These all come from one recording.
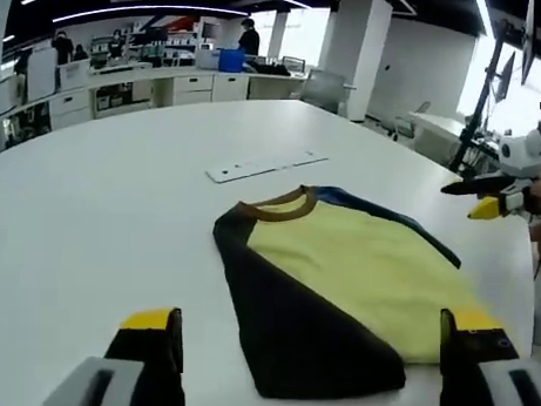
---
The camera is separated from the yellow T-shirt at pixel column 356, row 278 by 27 centimeters.
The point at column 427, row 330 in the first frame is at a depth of 20 centimeters.
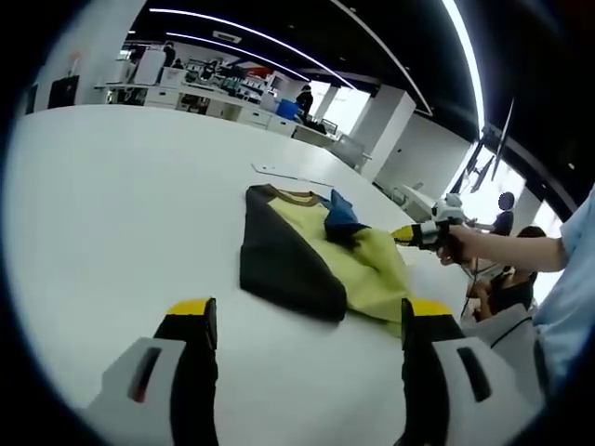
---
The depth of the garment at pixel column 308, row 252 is 25 centimeters.
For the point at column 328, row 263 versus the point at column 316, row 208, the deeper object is the point at column 316, row 208.
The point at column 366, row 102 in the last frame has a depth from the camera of 445 centimeters.
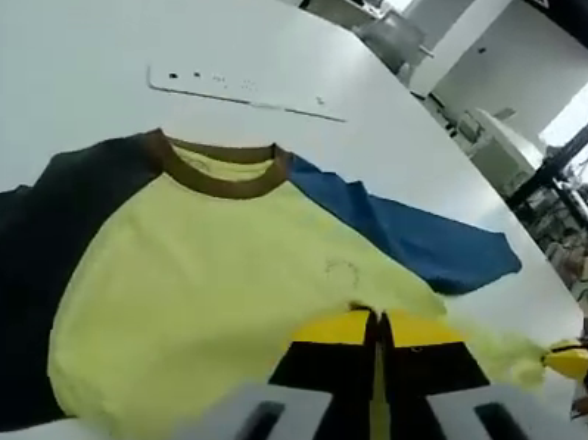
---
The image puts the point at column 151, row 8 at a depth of 38 centimeters.
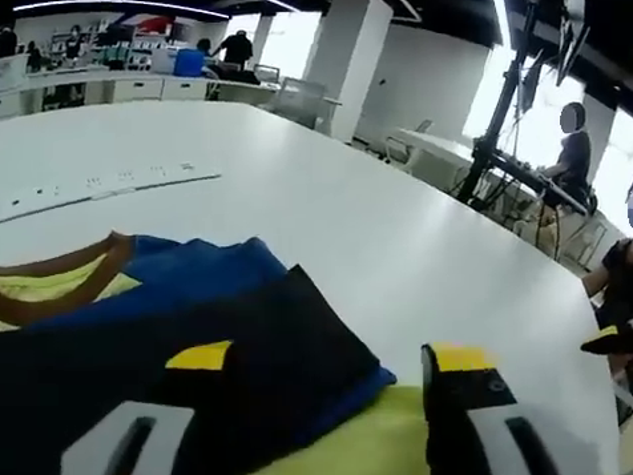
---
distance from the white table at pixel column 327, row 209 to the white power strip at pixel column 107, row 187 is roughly 26 centimeters
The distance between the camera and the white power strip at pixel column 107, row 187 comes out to 24 centimeters.
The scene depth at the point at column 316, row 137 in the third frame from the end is 273 centimeters.
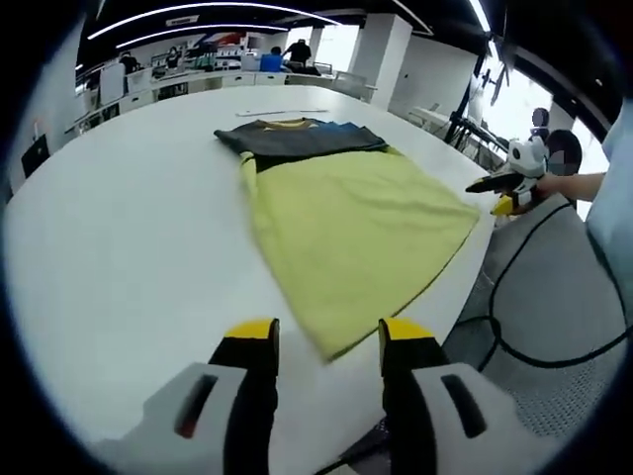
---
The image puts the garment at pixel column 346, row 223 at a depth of 22 centimeters.
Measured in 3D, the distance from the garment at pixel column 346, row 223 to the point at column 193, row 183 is 20 centimeters.
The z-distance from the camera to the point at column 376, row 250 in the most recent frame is 20 centimeters.
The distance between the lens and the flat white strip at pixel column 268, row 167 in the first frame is 50 centimeters.
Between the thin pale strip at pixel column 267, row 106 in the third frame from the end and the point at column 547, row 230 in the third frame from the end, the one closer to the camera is the thin pale strip at pixel column 267, row 106 in the third frame from the end.
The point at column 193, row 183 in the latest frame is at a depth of 22 centimeters.
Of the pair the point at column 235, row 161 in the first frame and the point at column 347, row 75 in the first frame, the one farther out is the point at column 347, row 75 in the first frame.
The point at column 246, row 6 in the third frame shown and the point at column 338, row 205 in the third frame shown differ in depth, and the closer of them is the point at column 338, row 205 in the third frame shown.
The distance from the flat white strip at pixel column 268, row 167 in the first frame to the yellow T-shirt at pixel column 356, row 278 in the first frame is 30 centimeters.
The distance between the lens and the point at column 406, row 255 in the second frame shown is 48 centimeters.
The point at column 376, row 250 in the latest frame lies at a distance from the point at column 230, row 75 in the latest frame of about 238 centimeters.
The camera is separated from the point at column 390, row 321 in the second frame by 24 centimeters.
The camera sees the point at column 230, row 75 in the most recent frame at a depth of 154 centimeters.
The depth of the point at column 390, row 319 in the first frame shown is 22 centimeters.
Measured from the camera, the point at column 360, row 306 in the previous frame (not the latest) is 20 centimeters away.
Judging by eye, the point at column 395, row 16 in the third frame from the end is 223 centimeters from the camera.
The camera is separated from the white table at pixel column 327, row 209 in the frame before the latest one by 33 centimeters.
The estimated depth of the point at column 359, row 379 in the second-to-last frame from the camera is 13 centimeters.
